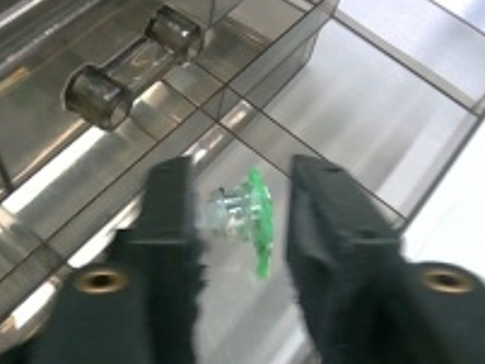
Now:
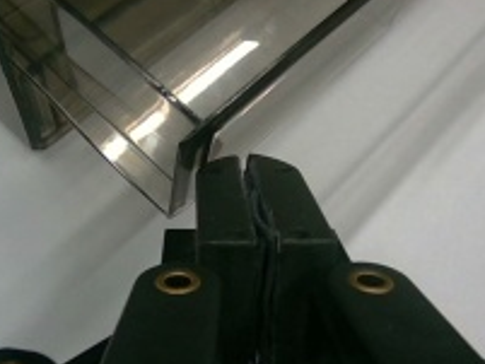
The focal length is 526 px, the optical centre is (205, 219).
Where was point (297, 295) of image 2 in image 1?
on the gripper
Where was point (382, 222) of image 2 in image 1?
out of view
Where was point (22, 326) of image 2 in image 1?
out of view
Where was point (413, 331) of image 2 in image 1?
on the gripper
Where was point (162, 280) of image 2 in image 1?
on the gripper
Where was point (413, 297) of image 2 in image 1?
on the gripper
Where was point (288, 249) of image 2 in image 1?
on the gripper
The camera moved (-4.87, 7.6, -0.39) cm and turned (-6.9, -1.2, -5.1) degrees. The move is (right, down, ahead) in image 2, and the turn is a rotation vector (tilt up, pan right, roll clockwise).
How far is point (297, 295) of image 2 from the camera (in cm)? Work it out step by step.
In image 1: it moves with the camera, so can't triangulate
Depth by eye ~ 8.1 cm
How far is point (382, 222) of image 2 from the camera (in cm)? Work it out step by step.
In image 1: out of view, so can't triangulate
Depth by eye ~ 15.9 cm
